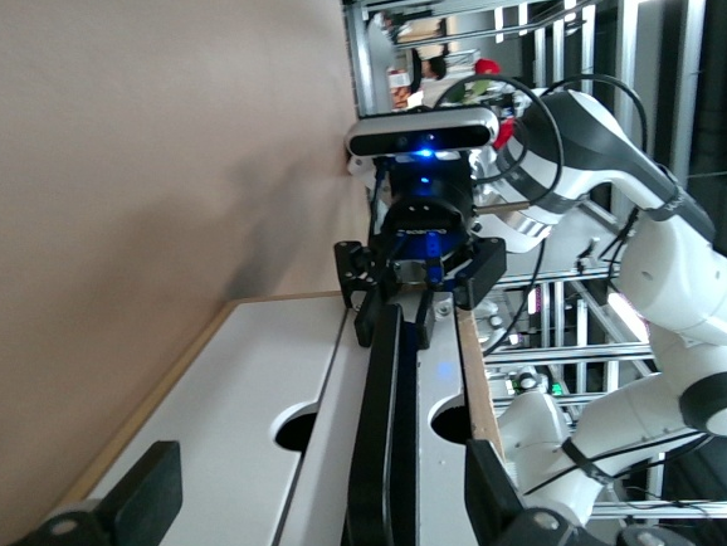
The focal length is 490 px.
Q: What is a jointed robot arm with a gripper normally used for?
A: It is used for picking up, moving and handling objects.
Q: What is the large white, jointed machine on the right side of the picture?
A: A robot arm
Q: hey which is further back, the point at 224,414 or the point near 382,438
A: the point at 224,414
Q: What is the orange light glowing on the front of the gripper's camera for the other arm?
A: The glowing light is blue, not orange.
